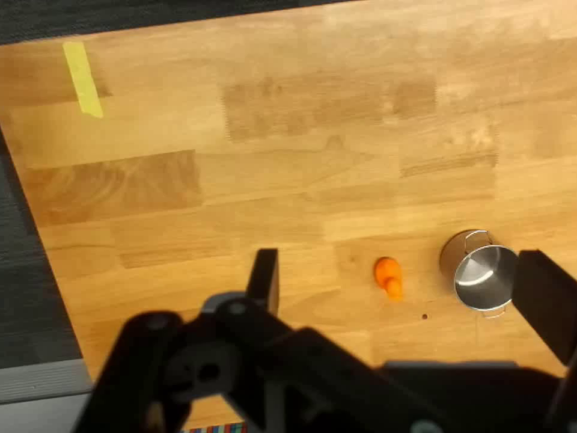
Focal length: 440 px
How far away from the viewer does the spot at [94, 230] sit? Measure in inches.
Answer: Approximately 24.1 in.
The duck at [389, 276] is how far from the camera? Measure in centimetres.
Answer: Approximately 60.1 cm.
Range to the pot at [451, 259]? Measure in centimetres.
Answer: Approximately 60.4 cm.
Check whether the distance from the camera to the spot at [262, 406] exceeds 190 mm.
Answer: No.
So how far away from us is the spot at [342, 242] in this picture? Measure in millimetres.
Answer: Approximately 612 mm.
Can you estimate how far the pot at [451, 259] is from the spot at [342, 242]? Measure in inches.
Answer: Approximately 6.0 in.
